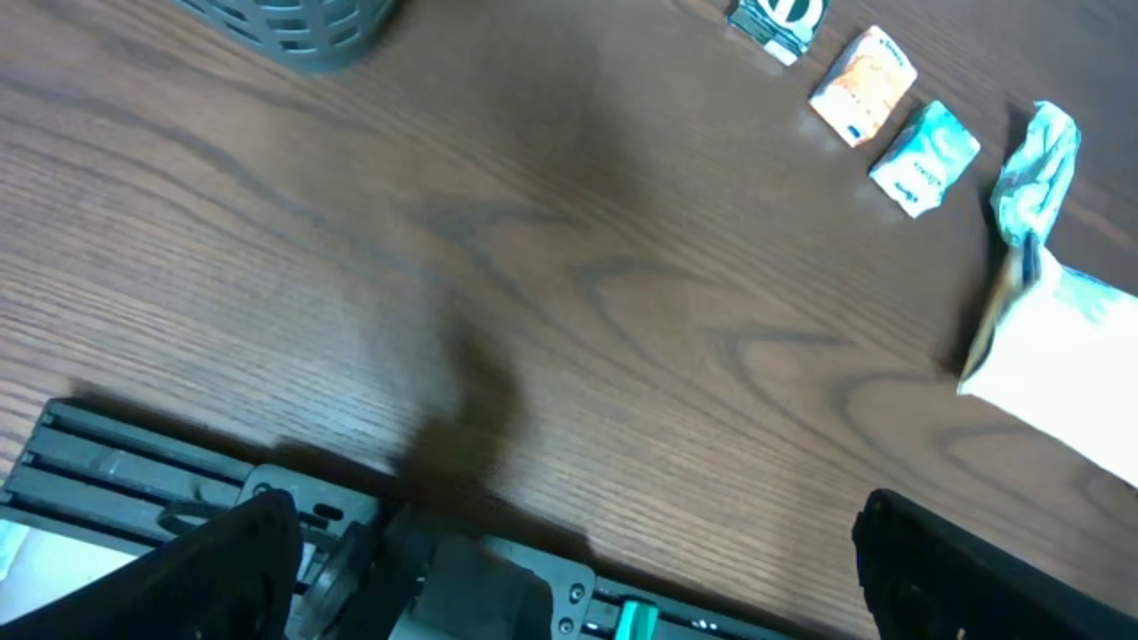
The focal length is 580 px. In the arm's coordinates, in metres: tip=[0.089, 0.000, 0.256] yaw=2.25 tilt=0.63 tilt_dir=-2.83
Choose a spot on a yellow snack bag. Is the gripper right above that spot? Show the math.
Yellow snack bag: at (866, 82)
Going straight down, the gripper lands at: (459, 430)
Gap right in the picture: about 0.285 m
Gap up in the picture: about 0.253 m
Picture right, in the arm's axes = (cos(yaw), sin(yaw)) = (cos(2.25), sin(2.25)) = (-0.628, 0.778)
Picture up, in the arm's axes = (-sin(yaw), cos(yaw)) = (-0.778, -0.628)
Move = gap right * picture right + gap up * picture up = 0.285 * (-0.628, 0.778) + 0.253 * (-0.778, -0.628) = (-0.376, 0.063) m
Goal = tip + move = (0.089, 0.000) + (-0.376, 0.063) = (-0.287, 0.063) m
Distance to move = sqrt((-0.376)^2 + 0.063^2) = 0.381 m
Lined up (within 0.02 m)? 0.381 >= 0.02, so no
